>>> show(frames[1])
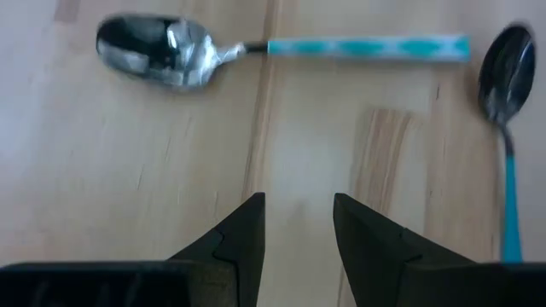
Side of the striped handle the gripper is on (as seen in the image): left
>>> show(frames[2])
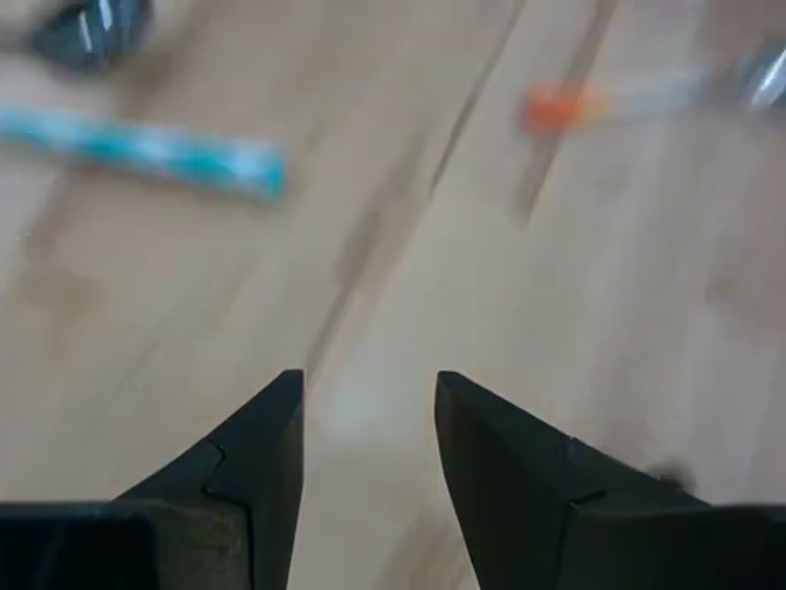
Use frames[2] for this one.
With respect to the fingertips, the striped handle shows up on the left side of the frame.
